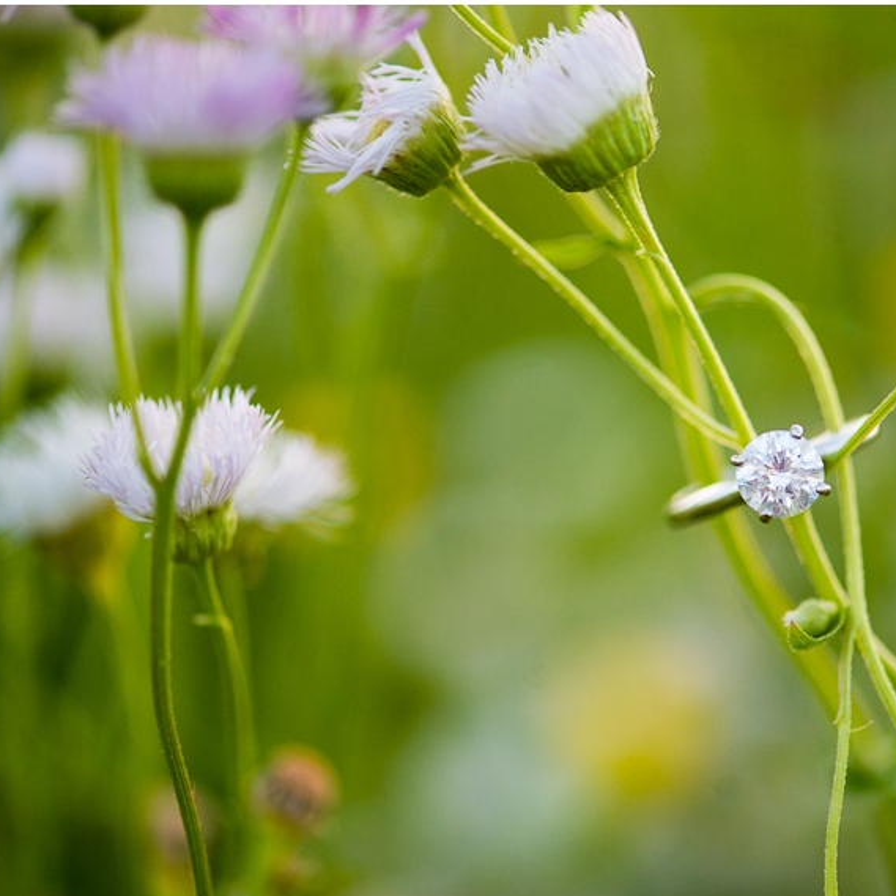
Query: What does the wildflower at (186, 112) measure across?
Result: 0.020 m
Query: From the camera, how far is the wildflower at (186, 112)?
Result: 0.124 m
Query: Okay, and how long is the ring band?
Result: 0.021 m
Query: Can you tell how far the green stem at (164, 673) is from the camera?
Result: 0.130 m
